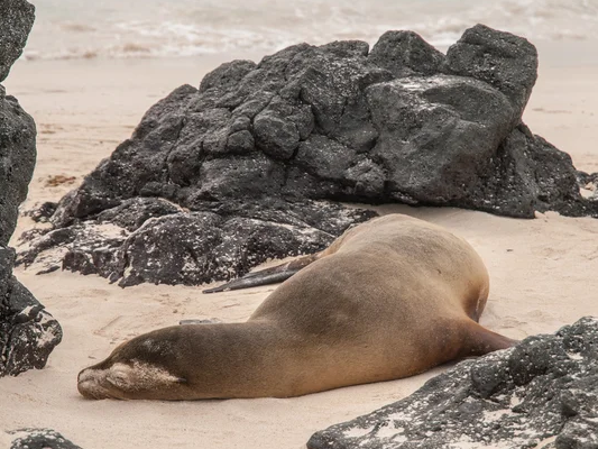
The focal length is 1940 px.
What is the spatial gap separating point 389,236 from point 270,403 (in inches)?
92.9

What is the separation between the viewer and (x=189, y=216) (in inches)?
491

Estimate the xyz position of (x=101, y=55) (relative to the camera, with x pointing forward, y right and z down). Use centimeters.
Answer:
(4297, -438, -374)

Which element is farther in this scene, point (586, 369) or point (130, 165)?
point (130, 165)

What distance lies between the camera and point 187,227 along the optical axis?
481 inches

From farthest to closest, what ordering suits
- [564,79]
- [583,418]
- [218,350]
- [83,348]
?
1. [564,79]
2. [83,348]
3. [218,350]
4. [583,418]

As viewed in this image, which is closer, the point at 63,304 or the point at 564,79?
the point at 63,304

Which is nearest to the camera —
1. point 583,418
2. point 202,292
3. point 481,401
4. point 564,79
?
point 583,418

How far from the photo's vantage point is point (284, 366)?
822 centimetres

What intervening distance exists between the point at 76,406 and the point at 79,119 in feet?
61.1

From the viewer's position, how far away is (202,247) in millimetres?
12166

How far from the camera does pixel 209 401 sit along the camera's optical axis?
812 centimetres

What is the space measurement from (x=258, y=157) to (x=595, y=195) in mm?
2566

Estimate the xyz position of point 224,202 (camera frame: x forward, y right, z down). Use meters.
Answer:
(13.13, -0.50, -0.15)

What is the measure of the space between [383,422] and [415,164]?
6.38m

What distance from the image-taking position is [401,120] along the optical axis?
528 inches

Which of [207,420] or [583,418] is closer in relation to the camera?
[583,418]

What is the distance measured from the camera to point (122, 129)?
24.9 metres

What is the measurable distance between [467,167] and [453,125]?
340mm

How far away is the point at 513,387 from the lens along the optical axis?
6.65 meters

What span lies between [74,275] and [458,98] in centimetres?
306

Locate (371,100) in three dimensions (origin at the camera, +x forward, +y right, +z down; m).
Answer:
(13.73, 0.52, -0.88)

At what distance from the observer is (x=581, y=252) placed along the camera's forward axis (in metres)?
12.3
